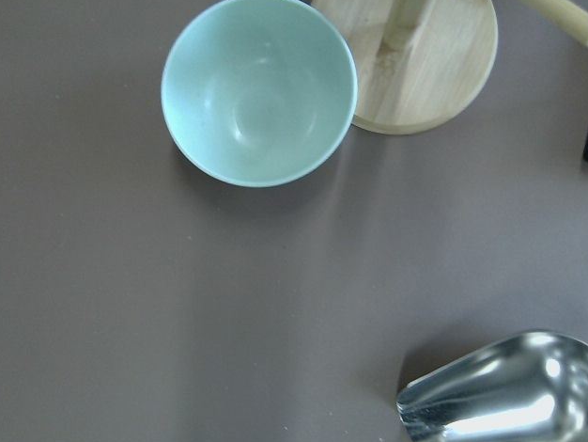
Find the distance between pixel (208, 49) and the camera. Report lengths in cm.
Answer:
32.5 centimeters
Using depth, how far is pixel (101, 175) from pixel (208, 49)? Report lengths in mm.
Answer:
137 millimeters
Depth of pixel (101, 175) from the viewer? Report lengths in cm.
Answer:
36.2 centimeters
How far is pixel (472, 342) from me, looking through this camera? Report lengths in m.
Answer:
0.343 meters
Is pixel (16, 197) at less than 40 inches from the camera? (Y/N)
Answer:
Y
